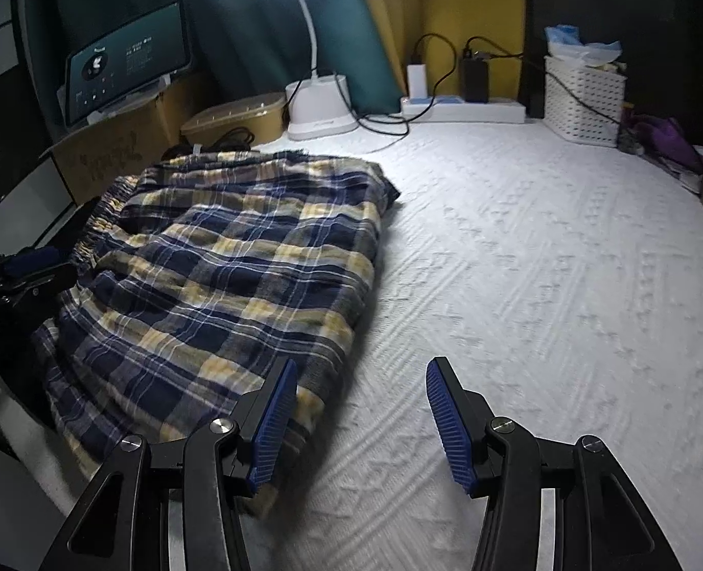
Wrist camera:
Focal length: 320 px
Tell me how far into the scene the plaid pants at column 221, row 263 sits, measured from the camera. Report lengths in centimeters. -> 18.5 cm
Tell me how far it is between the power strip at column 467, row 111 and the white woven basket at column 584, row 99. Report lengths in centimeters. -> 17.3 cm
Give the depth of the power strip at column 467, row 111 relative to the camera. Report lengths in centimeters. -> 37.7 cm
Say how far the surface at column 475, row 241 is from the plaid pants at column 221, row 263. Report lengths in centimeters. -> 17.1 cm
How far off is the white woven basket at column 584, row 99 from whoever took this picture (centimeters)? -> 26.6 cm
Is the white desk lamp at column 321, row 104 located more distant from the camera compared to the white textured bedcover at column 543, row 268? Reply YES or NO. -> YES
